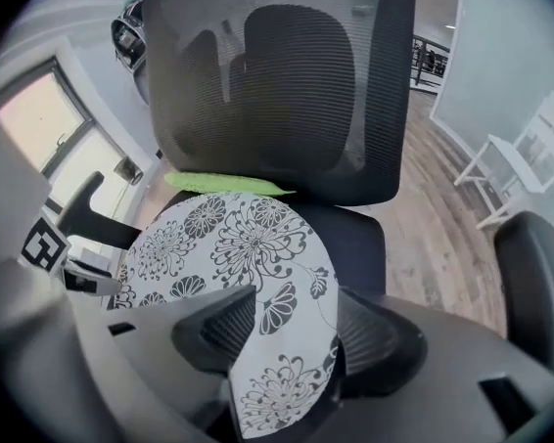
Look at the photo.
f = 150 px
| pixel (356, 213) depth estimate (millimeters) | 238 |
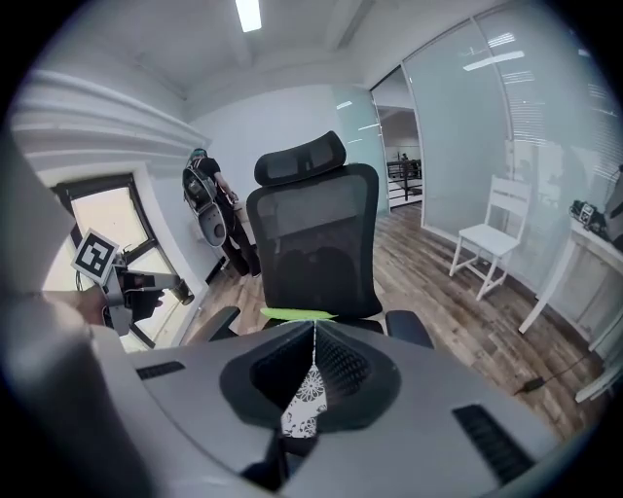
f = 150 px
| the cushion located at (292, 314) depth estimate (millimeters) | 589 |
